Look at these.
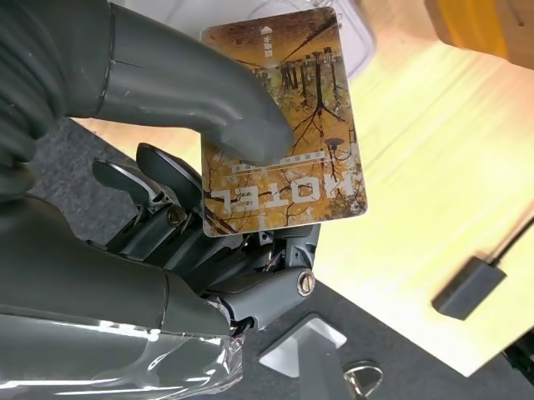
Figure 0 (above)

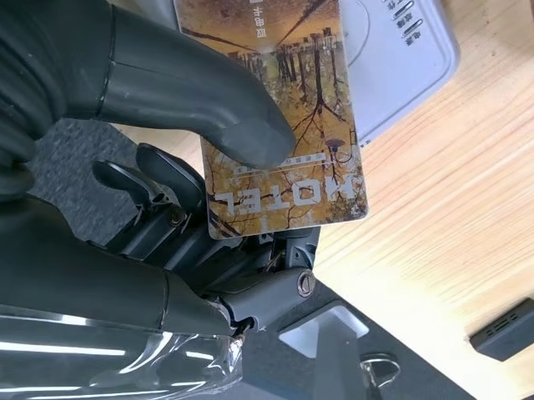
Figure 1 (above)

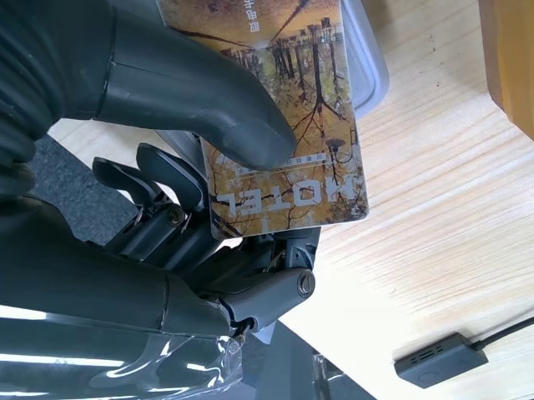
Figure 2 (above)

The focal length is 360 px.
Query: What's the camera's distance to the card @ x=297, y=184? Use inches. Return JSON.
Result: {"estimate_in": 5.0}
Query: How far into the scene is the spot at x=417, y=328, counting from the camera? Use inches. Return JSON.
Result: {"estimate_in": 11.9}
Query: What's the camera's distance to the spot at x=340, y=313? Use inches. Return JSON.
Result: {"estimate_in": 11.0}
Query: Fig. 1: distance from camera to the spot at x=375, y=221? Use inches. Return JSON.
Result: {"estimate_in": 9.2}
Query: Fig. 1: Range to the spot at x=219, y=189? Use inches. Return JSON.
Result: {"estimate_in": 5.1}
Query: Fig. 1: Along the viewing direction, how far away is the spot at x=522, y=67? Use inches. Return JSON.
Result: {"estimate_in": 7.2}
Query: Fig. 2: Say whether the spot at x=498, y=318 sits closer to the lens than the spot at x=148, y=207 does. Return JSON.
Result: {"estimate": false}
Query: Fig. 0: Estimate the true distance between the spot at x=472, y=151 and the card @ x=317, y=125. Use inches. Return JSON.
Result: {"estimate_in": 8.8}
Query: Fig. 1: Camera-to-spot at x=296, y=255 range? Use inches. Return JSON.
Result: {"estimate_in": 5.5}
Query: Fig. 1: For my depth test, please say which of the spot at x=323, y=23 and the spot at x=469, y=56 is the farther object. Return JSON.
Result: {"estimate": "spot at x=469, y=56"}
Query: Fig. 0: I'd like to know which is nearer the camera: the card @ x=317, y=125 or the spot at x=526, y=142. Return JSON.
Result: {"estimate": "card @ x=317, y=125"}
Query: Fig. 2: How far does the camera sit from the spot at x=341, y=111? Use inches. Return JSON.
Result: {"estimate_in": 4.7}
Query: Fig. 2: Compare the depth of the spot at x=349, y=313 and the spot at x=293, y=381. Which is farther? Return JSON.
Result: {"estimate": "spot at x=293, y=381"}
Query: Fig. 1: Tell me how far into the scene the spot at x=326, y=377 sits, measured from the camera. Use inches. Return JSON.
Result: {"estimate_in": 54.3}
